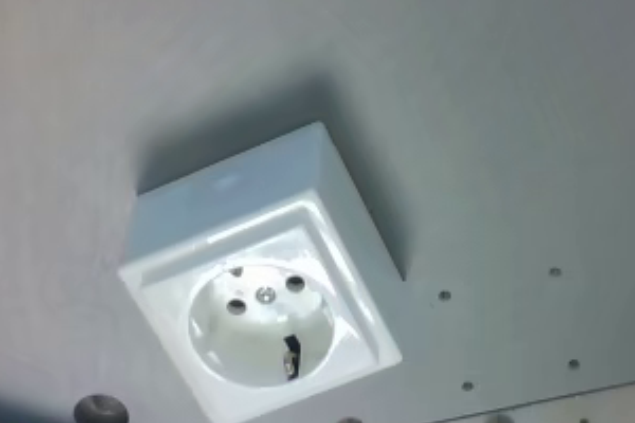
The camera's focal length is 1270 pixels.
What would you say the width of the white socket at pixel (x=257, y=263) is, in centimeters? 7.3
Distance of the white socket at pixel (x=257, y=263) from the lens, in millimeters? 349
